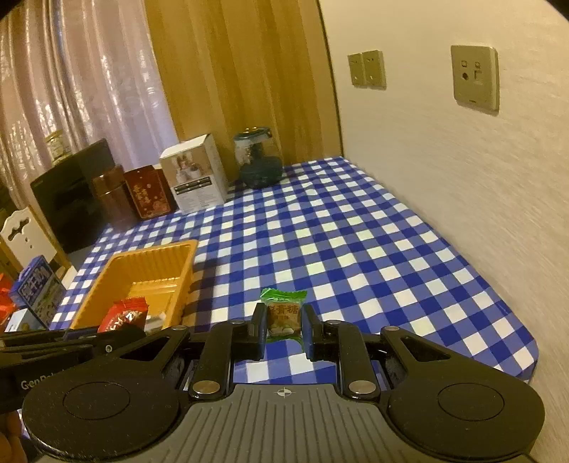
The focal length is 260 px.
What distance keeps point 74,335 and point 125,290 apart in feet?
1.254

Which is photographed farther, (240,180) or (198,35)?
(240,180)

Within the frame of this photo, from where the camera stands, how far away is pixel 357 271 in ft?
1.356

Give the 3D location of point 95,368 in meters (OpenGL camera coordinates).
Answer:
(-0.051, -0.034, -0.054)

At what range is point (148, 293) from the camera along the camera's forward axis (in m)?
0.471

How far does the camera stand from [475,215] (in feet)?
1.077

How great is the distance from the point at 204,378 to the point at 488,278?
43.1 cm

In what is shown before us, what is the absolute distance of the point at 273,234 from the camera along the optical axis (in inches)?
21.61

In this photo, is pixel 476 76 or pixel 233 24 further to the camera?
pixel 233 24

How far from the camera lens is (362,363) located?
67 millimetres

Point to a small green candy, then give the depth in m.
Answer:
[283, 313], 0.135 m

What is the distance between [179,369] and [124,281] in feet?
1.677

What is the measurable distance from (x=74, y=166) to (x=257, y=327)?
104.9 cm

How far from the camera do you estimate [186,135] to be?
0.724 meters

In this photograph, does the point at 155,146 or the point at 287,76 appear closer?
the point at 287,76

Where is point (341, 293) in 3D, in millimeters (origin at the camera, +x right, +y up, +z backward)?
(86, -70, -384)

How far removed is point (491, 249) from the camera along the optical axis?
0.305 metres

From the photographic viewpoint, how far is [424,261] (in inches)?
15.51
